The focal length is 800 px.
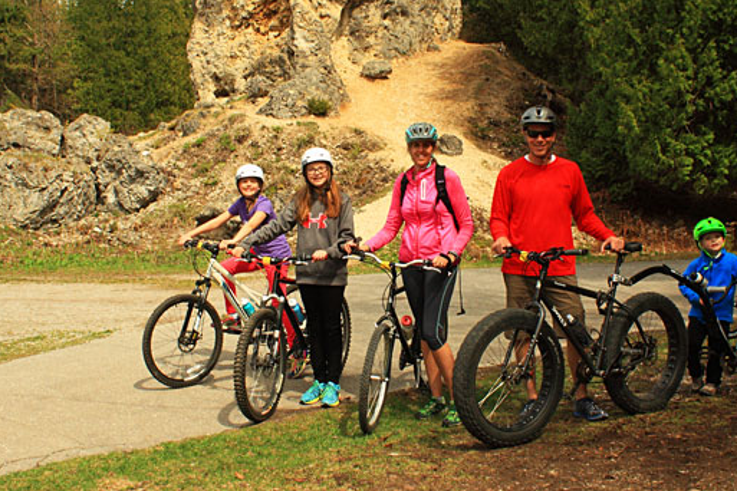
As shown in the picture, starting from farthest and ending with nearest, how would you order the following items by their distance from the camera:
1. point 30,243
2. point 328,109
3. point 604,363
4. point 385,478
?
point 328,109 → point 30,243 → point 604,363 → point 385,478

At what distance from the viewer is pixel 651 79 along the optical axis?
21.6m

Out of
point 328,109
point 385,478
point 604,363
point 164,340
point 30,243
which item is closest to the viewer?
point 385,478

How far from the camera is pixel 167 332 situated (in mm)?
7094

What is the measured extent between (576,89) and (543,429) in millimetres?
24980

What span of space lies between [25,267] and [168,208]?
259 inches

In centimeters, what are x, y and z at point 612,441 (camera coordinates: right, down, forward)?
(160, 129, 533)

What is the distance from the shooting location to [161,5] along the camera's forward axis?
41523mm

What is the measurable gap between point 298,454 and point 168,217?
19100 millimetres

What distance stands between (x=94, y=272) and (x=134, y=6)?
2607 cm

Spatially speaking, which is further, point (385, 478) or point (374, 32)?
point (374, 32)

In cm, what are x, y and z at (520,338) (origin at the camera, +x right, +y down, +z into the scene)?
(100, 61, 532)

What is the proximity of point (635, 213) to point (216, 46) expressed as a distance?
1757cm

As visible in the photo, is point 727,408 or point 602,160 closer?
point 727,408

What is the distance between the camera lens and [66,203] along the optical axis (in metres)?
23.4

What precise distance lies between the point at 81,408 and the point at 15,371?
156 centimetres

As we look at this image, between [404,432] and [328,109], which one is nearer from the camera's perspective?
[404,432]

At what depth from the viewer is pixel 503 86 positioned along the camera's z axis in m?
32.4

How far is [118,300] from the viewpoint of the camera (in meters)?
12.8

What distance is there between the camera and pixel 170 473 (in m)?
4.92

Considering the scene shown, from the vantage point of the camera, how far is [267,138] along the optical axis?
26802 mm

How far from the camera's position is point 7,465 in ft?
16.6

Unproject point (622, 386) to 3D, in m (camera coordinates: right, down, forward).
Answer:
(1.83, 1.02, 5.83)
